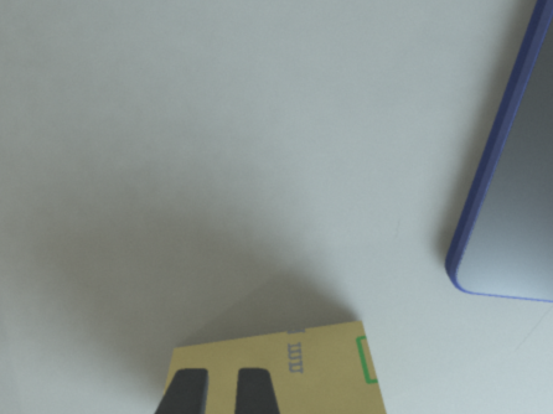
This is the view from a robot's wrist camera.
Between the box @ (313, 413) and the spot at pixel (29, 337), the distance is 10.7 cm.
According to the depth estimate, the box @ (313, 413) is 14.5 cm from the camera.
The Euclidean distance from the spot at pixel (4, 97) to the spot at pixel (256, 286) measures 9.6 cm.
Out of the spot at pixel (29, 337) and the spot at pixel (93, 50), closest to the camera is the spot at pixel (93, 50).
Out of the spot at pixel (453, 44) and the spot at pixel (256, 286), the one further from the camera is the spot at pixel (256, 286).
